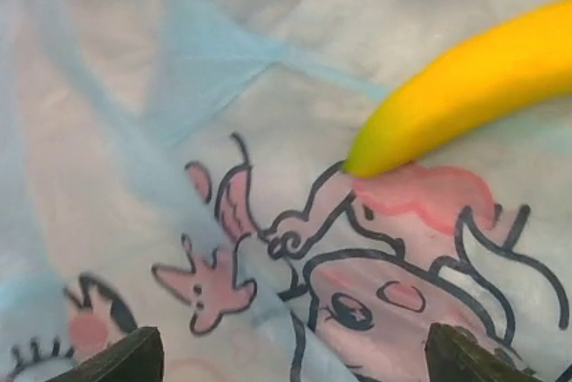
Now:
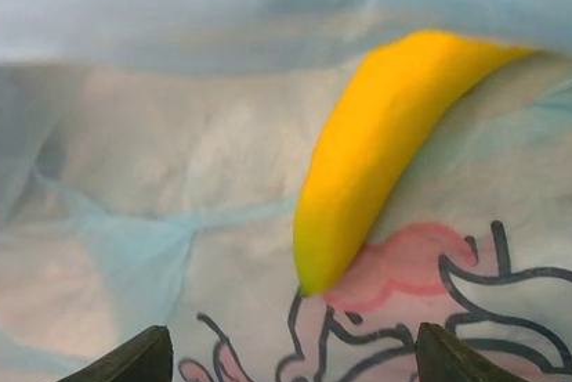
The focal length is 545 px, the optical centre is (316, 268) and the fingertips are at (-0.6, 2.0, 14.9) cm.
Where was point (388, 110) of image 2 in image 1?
[517, 71]
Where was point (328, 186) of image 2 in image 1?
[426, 99]
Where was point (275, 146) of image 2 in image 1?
[389, 35]
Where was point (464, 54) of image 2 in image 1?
out of view
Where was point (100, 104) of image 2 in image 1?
out of view
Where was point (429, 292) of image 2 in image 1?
[438, 228]
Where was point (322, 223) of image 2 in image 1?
[399, 125]
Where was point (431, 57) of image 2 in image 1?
out of view
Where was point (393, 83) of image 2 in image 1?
[534, 50]
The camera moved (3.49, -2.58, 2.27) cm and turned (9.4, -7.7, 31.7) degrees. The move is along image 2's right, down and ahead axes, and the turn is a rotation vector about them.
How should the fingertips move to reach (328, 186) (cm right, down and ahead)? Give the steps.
Same point in image 1: (426, 99)
Lens distortion: small
With the camera's turn undone = (426, 99) rotated by (-9.4, 7.7, -31.7) degrees = (413, 135)
Parallax in x = 413 - 328 = 85 px
Pixels from centre = 413 - 316 = 97 px
Depth = (focal length * move right - pixels from centre * move ahead) / parallax = (545 * 3.49 - 97 * 2.27) / 85 = (1902.05 - 220.19) / 85 = 1681.86 / 85 = 19.8 cm
Right of the camera = (x - centre x) * depth / focal length = (328 - 316) * 19.8 / 545 = 0.4 cm
Down from the camera = (y - centre y) * depth / focal length = (186 - 268) * 19.8 / 545 = -3.0 cm
From the fingertips = (right, down, depth) - fingertips = (0.4, -3.0, 19.8) - (-0.6, 2.0, 14.9) = (1.0, -5.0, 4.9) cm
Would the fingertips close on that exact spot? no
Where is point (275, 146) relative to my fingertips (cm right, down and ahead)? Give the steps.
Same point in image 1: (389, 35)
Lens distortion: small
With the camera's turn undone = (389, 35) rotated by (-9.4, 7.7, -31.7) degrees = (350, 106)
Parallax in x = 350 - 275 = 75 px
Pixels from centre = 350 - 316 = 34 px
Depth = (focal length * move right - pixels from centre * move ahead) / parallax = (545 * 3.49 - 34 * 2.27) / 75 = (1902.05 - 77.18) / 75 = 1824.87 / 75 = 24.3 cm
Right of the camera = (x - centre x) * depth / focal length = (275 - 316) * 24.3 / 545 = -1.8 cm
Down from the camera = (y - centre y) * depth / focal length = (146 - 268) * 24.3 / 545 = -5.4 cm
From the fingertips = (right, down, depth) - fingertips = (-1.8, -5.4, 24.3) - (-0.6, 2.0, 14.9) = (-1.2, -7.4, 9.4) cm
Would the fingertips close on that exact spot? no
